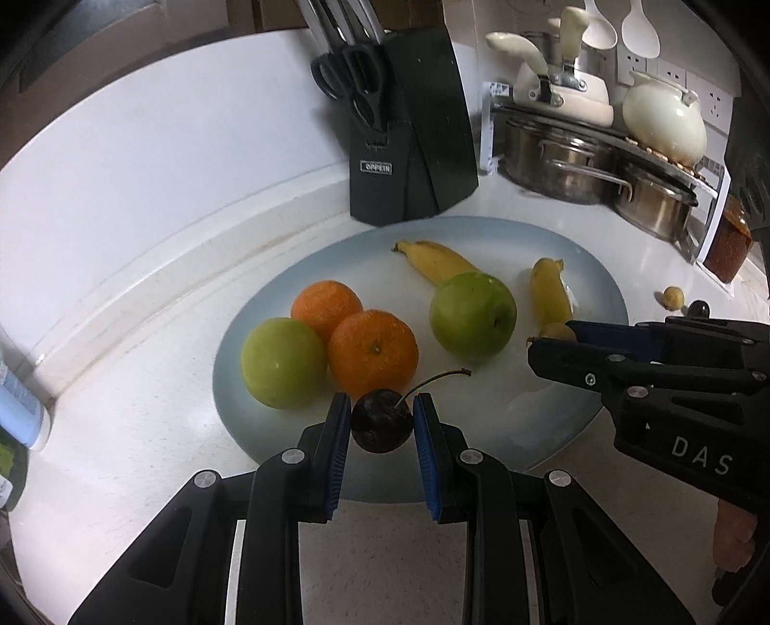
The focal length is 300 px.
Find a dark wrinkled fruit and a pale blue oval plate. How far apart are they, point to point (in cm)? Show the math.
Dark wrinkled fruit: pixel (380, 428), depth ≈ 11.3 cm
Pale blue oval plate: pixel (514, 415), depth ≈ 14.4 cm
Offset in the image plane ≈ 7.3 cm
Depth offset = 14.4 - 11.3 = 3.1 cm
Total distance = sqrt(offset in the image plane^2 + depth offset^2) = sqrt(7.3^2 + 3.1^2) = 7.9 cm
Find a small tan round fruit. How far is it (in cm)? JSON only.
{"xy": [552, 331], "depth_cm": 12.7}
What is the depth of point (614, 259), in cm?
25.3
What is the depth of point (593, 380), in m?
0.09
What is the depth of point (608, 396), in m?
0.07
